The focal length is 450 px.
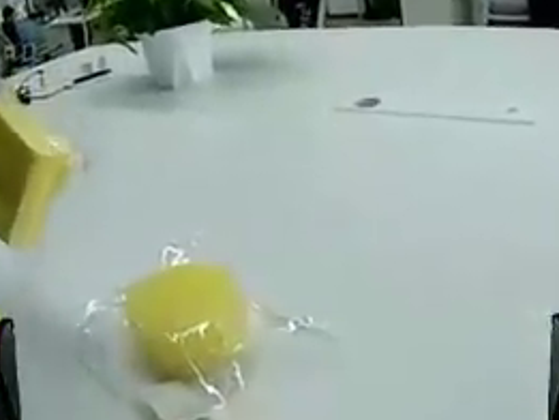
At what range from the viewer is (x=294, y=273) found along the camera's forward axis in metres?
0.357

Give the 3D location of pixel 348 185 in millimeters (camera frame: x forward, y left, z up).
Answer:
(471, -72, 25)

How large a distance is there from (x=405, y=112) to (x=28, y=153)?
0.527 meters

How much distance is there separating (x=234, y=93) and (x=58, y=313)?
0.630 metres

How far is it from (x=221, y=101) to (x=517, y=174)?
560 mm

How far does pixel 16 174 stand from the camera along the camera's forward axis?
0.260 m

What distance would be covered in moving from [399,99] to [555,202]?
0.368 meters

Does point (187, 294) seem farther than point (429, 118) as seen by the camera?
No

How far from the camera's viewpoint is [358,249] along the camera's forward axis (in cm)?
37.1

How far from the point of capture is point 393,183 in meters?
0.461

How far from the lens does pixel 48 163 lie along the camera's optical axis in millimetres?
268

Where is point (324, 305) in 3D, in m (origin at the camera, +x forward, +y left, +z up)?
(0.318, -0.032, -0.069)

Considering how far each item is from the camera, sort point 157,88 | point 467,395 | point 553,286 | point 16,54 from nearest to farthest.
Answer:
1. point 467,395
2. point 553,286
3. point 157,88
4. point 16,54

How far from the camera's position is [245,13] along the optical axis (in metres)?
0.894

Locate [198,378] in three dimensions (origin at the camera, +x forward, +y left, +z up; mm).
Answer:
(265, 49, -106)

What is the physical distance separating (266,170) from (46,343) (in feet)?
1.047

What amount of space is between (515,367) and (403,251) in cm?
14.4

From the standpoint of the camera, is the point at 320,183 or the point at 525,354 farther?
the point at 320,183

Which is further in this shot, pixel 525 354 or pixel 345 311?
pixel 345 311

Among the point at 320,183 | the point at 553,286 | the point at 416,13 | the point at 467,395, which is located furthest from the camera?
the point at 416,13

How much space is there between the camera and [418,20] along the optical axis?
2.987m

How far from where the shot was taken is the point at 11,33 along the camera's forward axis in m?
4.992

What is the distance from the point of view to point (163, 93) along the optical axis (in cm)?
95.2
